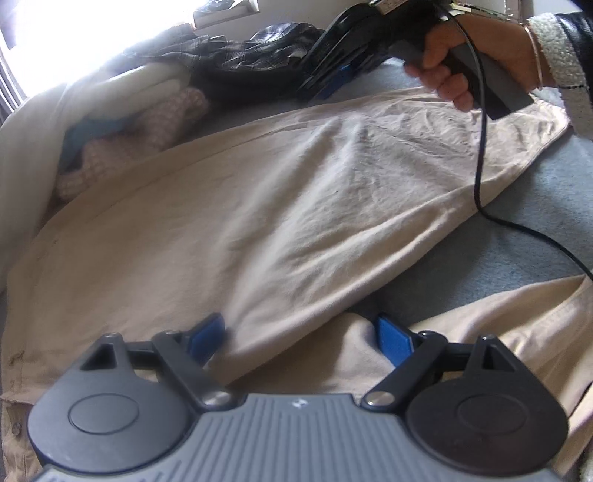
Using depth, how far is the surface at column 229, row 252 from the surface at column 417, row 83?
36.2 cm
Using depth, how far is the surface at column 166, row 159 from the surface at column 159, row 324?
18.9 cm
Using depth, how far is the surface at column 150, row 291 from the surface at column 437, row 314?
17.6 cm
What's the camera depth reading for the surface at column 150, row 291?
16.8 cm
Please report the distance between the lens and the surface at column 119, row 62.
24.4 cm
